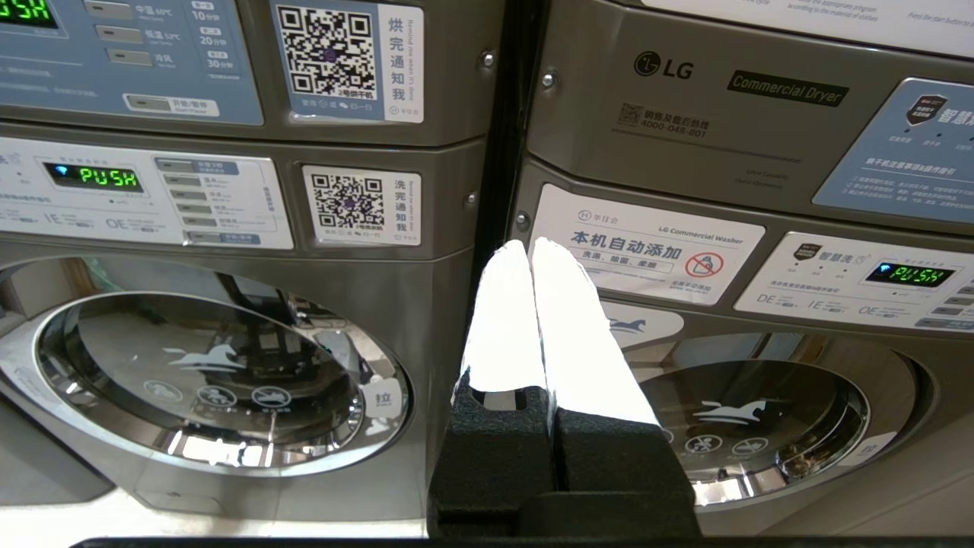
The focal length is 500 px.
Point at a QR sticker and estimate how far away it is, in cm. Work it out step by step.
Pixel: (329, 40)
Endpoints: (284, 49), (375, 55)
Size in the image = √((375 − 284)² + (55 − 49)²) = 91 px
Physical size ≈ 6.3 cm
Distance from the camera = focal length × physical size ÷ size in the image = 500 × 6.3 ÷ 91 = 34.6 cm
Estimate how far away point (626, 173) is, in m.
0.394
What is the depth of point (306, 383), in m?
0.701
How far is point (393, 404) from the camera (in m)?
0.728
